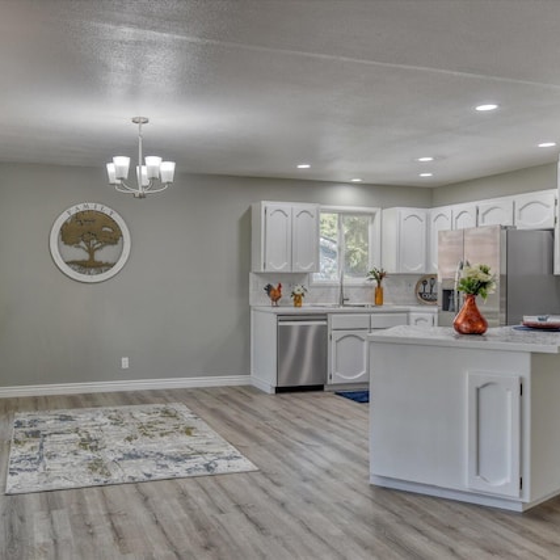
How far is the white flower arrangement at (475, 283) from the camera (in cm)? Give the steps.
Opposite edges: (457, 281), (494, 281)
Real size ~ 22.1 cm
Size in pixels = 494 - 457 = 37 px
Focal length ~ 610 px
Depth = focal length * real size / size in pixels = 610 * 22.1 / 37 = 364.4 cm
